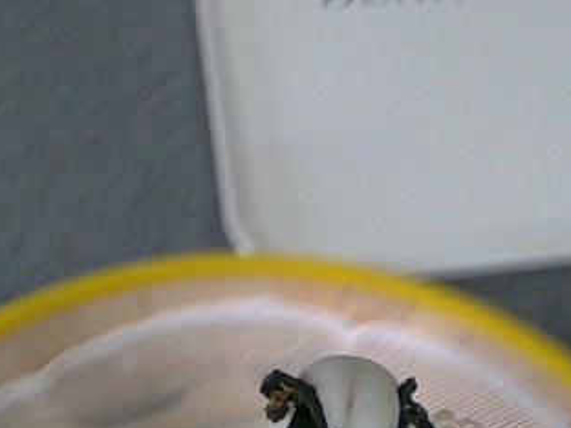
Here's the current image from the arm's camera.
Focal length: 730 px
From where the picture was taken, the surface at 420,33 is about 0.371 metres away.
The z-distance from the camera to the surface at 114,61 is 0.344 metres.
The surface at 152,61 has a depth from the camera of 0.345 metres.
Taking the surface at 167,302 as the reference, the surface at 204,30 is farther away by 0.159 metres.
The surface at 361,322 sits 0.188 metres from the camera.
